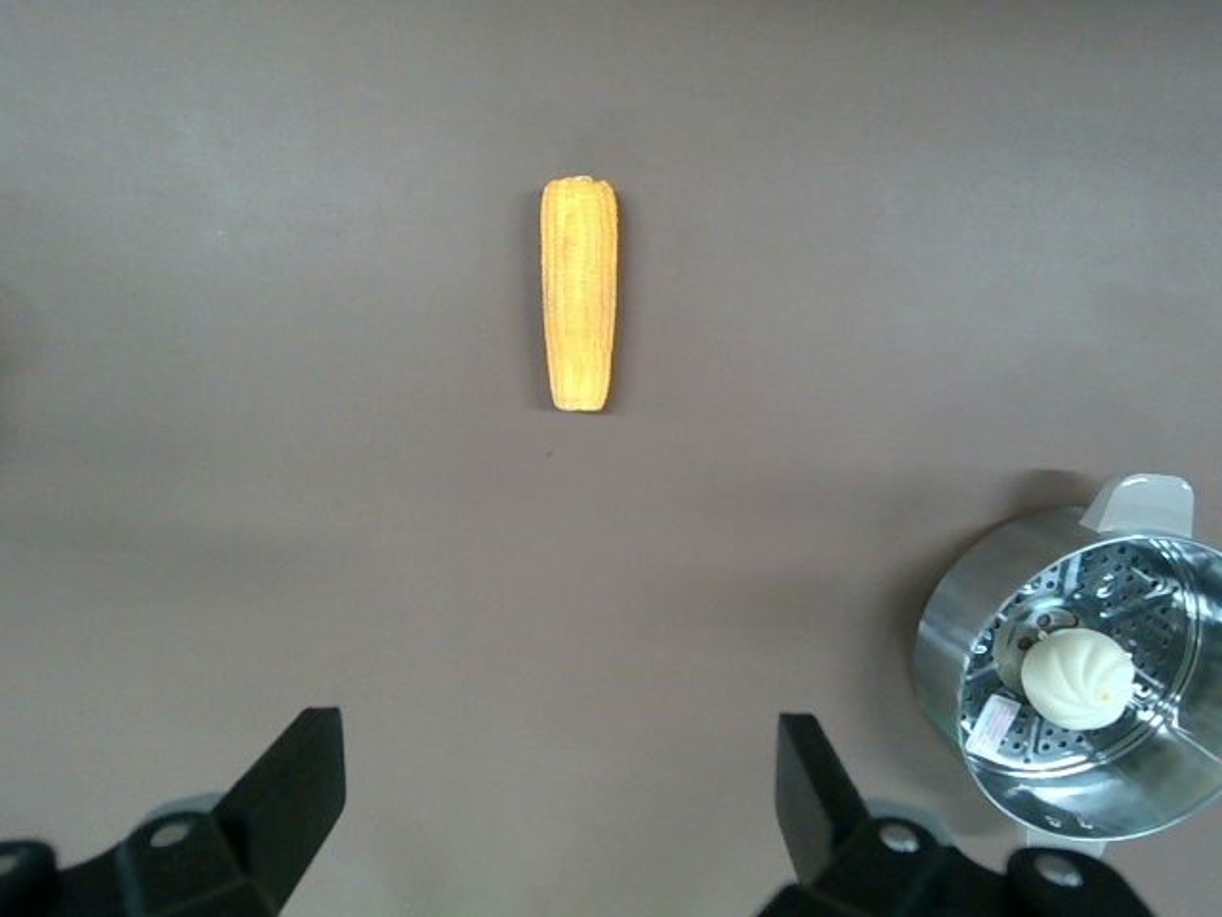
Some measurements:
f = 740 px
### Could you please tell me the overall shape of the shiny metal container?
Round, like a cylinder

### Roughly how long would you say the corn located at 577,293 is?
about 0.153 metres

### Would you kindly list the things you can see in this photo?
There is an ear of corn, a metal steamer pot with a white bun inside, and two black gripper fingers on a grey-brown surface.

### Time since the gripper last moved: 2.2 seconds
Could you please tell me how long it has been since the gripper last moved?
It has been 2.2 seconds since the gripper last moved.

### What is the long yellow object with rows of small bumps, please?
An ear of corn

